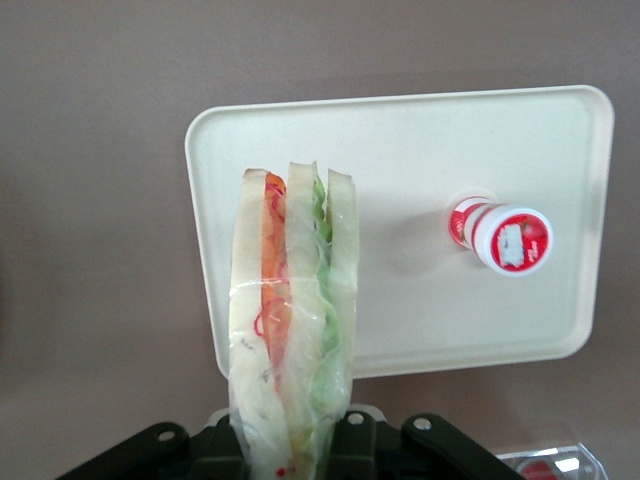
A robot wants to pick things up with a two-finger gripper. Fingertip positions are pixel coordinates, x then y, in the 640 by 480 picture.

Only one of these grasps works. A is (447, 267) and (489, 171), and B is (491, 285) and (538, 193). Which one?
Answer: B

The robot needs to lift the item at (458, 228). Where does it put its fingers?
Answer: [[479, 275], [520, 192]]

